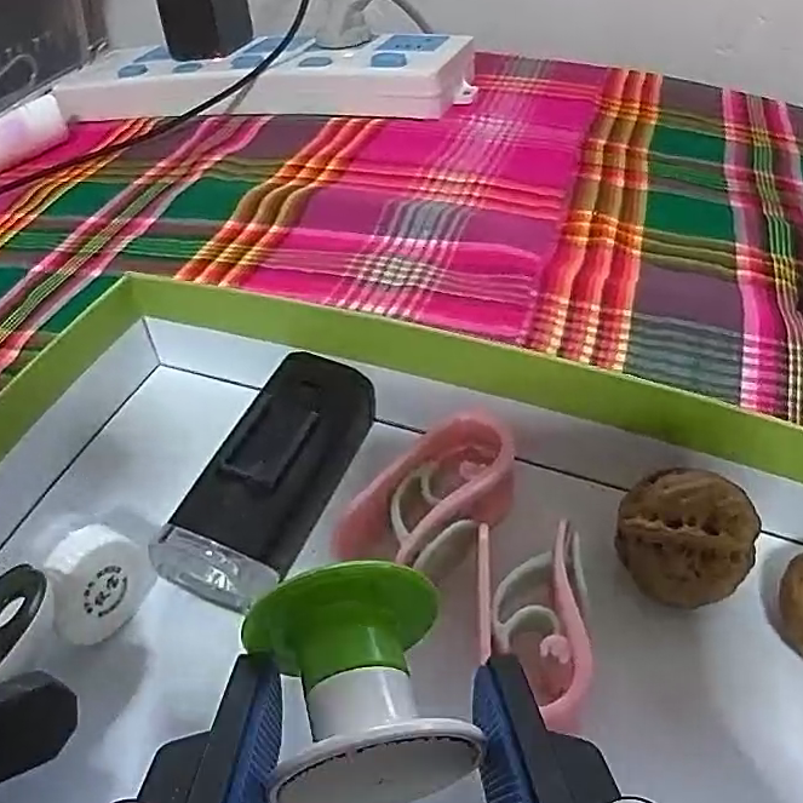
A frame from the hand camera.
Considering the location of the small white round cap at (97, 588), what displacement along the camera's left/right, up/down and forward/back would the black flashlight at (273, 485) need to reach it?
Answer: Left: 0.037 m; down: 0.022 m; back: 0.009 m
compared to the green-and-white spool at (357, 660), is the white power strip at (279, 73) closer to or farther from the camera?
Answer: Farther
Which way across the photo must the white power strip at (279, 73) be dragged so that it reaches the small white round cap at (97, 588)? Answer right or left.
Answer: Left
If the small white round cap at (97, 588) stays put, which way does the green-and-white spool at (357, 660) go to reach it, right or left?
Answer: Left
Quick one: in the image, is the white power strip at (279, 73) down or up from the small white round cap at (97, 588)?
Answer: Up
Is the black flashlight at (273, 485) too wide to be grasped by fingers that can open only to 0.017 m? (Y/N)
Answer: Y
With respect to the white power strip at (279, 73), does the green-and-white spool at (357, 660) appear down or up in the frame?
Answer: Down
